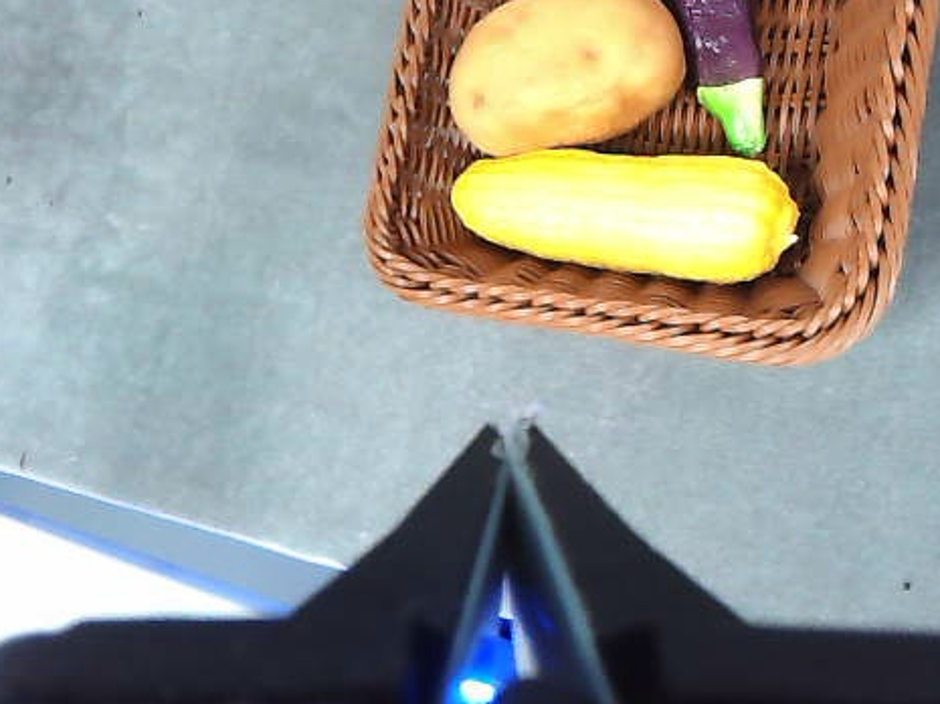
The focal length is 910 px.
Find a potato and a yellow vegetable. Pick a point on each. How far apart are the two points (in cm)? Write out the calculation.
Potato: pixel (567, 67), depth ≈ 32.7 cm
Yellow vegetable: pixel (704, 219), depth ≈ 31.6 cm
Gap across the image ≈ 7.3 cm
Depth gap = 32.7 − 31.6 = 1.1 cm
Total distance = √(gap across the image² + depth gap²) = √(7.3² + 1.1²) = 7.4 cm
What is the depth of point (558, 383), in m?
0.384
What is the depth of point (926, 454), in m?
0.328
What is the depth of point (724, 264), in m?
0.317
